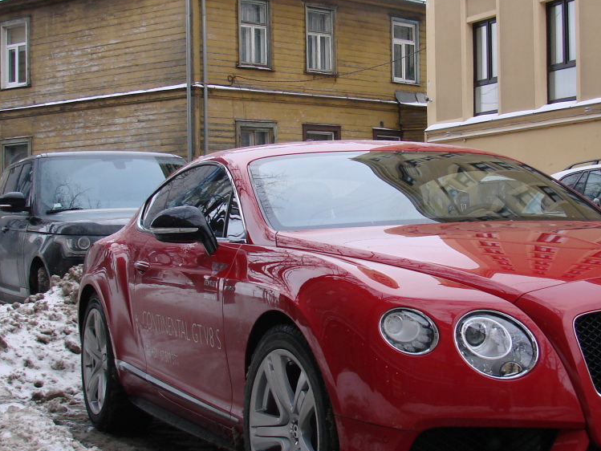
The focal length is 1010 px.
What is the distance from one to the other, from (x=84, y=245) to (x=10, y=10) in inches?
890

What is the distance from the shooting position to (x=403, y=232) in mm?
3959

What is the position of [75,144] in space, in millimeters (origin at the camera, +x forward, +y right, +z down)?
(28273, -6211, -2234)

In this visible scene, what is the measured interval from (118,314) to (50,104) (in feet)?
80.3

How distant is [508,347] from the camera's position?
307 cm

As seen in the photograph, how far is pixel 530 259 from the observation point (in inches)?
137

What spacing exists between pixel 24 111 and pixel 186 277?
26.4 metres

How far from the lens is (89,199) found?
1035 cm

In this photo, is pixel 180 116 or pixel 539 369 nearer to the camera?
pixel 539 369

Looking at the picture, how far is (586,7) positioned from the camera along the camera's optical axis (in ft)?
64.4

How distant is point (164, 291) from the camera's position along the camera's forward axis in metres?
4.87

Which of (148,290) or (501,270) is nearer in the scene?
(501,270)

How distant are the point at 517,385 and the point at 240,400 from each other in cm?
135

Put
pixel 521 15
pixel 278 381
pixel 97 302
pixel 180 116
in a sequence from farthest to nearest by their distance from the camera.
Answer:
pixel 180 116 → pixel 521 15 → pixel 97 302 → pixel 278 381

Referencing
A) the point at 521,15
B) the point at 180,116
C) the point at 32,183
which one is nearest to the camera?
the point at 32,183

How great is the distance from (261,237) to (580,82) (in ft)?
55.4

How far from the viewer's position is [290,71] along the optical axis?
2801 cm

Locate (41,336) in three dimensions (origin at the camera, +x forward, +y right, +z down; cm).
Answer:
(762, -193, 83)

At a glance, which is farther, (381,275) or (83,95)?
(83,95)

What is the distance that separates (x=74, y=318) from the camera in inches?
313

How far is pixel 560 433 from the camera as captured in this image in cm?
304

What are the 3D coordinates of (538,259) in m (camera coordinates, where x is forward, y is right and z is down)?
(3.47, 0.83, 0.12)

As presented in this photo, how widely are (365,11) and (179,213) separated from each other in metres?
26.2
